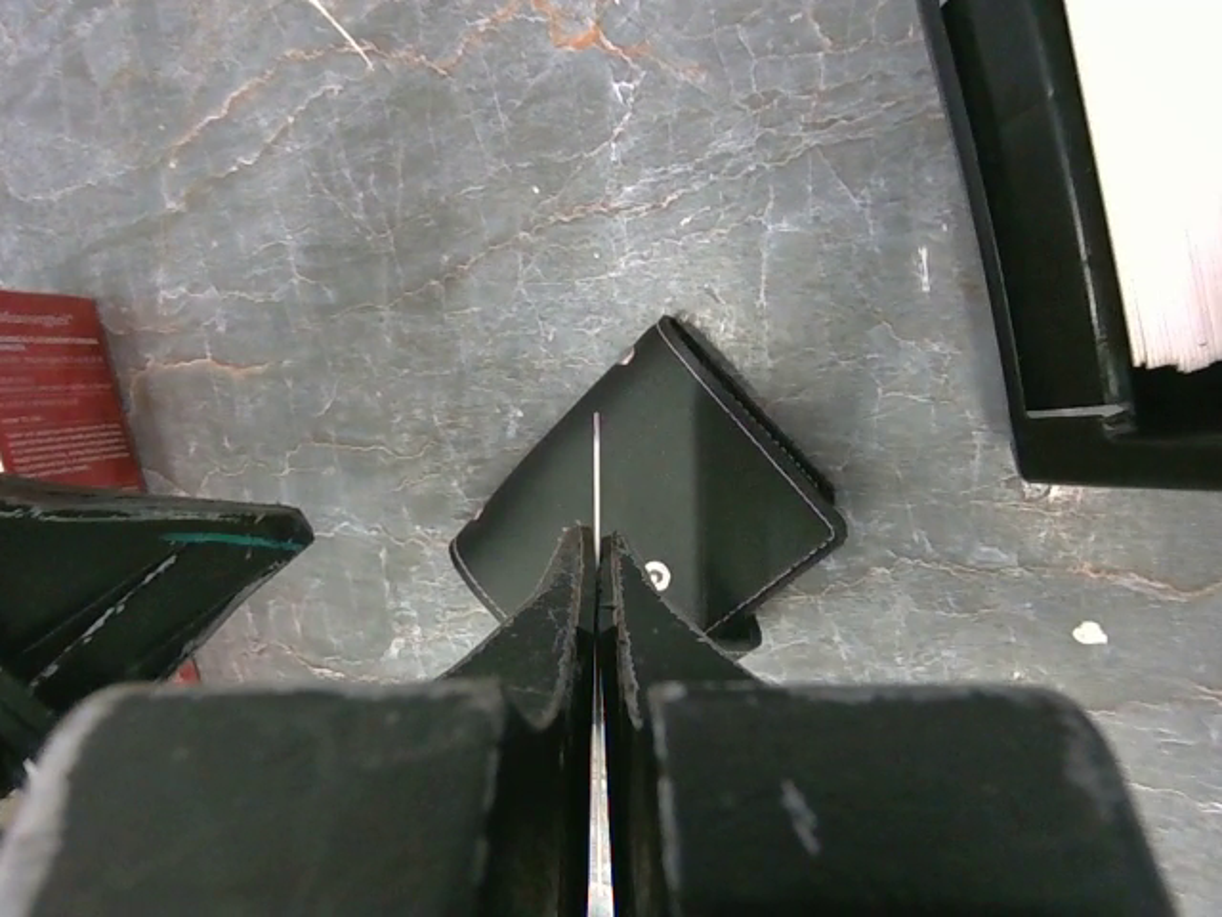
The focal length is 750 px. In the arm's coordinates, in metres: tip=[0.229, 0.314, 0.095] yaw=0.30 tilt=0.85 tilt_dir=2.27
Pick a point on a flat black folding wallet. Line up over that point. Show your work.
Flat black folding wallet: pixel (659, 488)
Going straight down, the gripper lands at: (700, 495)
Gap right in the image ≈ -0.012 m
Gap up in the image ≈ 0.002 m
Image right, in the arm's axes = (cos(yaw), sin(yaw)) = (cos(0.30), sin(0.30)) = (0.955, 0.296)
Image up, in the arm's axes = (-sin(yaw), cos(yaw)) = (-0.296, 0.955)
Move = gap right * image right + gap up * image up = -0.012 * (0.955, 0.296) + 0.002 * (-0.296, 0.955) = (-0.012, -0.002) m
Goal = tip + move = (0.229, 0.314) + (-0.012, -0.002) = (0.217, 0.312) m
Distance to move = sqrt((-0.012)^2 + (-0.002)^2) = 0.012 m
Already lined up (within 0.02 m)? 0.012 < 0.02, so yes
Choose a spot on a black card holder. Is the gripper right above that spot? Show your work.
Black card holder: pixel (1041, 287)
Going straight down, the gripper lands at: (700, 495)
Gap right in the image ≈ 0.081 m
Gap up in the image ≈ 0.051 m
Image right, in the arm's axes = (cos(yaw), sin(yaw)) = (cos(0.30), sin(0.30)) = (0.955, 0.296)
Image up, in the arm's axes = (-sin(yaw), cos(yaw)) = (-0.296, 0.955)
Move = gap right * image right + gap up * image up = 0.081 * (0.955, 0.296) + 0.051 * (-0.296, 0.955) = (0.062, 0.073) m
Goal = tip + move = (0.229, 0.314) + (0.062, 0.073) = (0.291, 0.387) m
Distance to move = sqrt(0.062^2 + 0.073^2) = 0.096 m
Lined up (within 0.02 m)? 0.096 >= 0.02, so no
